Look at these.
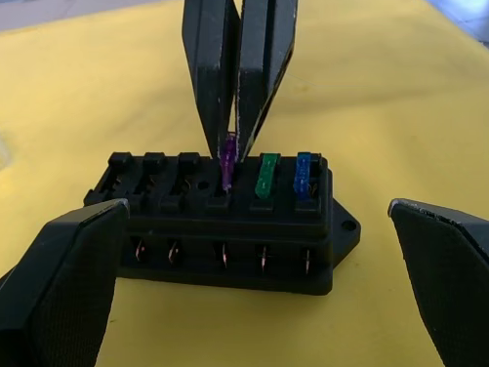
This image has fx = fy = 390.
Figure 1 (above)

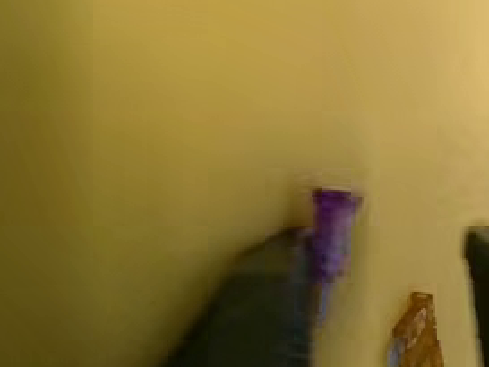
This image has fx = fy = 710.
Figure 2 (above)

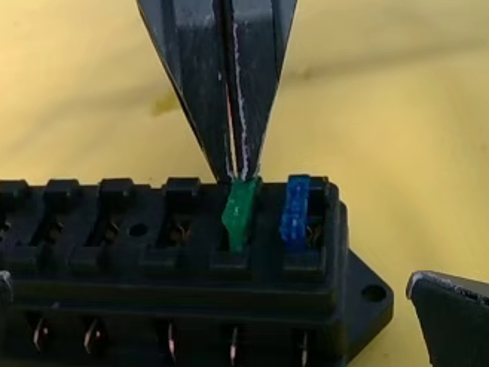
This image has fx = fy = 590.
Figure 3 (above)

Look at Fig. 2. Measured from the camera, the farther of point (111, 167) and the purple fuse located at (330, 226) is the purple fuse located at (330, 226).
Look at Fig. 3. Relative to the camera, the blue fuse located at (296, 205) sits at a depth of 4.9 inches.
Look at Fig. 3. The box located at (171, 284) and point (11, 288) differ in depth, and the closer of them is point (11, 288).
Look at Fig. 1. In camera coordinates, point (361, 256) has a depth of 5.8 inches.
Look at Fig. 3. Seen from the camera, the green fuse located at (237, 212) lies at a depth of 5.0 inches.
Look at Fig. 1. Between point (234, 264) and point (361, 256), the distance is 1.9 inches.
